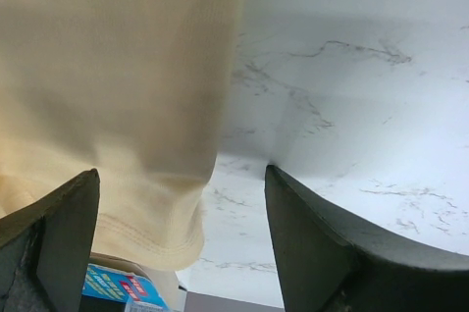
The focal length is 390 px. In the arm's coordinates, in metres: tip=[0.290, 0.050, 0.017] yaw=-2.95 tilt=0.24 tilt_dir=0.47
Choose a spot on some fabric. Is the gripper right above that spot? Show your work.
Fabric: pixel (49, 41)
Where the gripper would land: (180, 175)
Error right in the image ≈ -0.038 m
Error up in the image ≈ 0.058 m
Image right, in the arm's axes = (cos(yaw), sin(yaw)) = (cos(-2.95), sin(-2.95)) = (-0.982, -0.190)
Image up, in the arm's axes = (-sin(yaw), cos(yaw)) = (0.190, -0.982)
Move = error right · image right + error up · image up = -0.038 · (-0.982, -0.190) + 0.058 · (0.190, -0.982) = (0.048, -0.050) m
Goal = tip + move = (0.290, 0.050) + (0.048, -0.050) = (0.338, 0.000) m
Distance to move = √(0.048² + (-0.050)²) = 0.069 m
Lined up (within 0.02 m)? 0.069 ≥ 0.02, so no
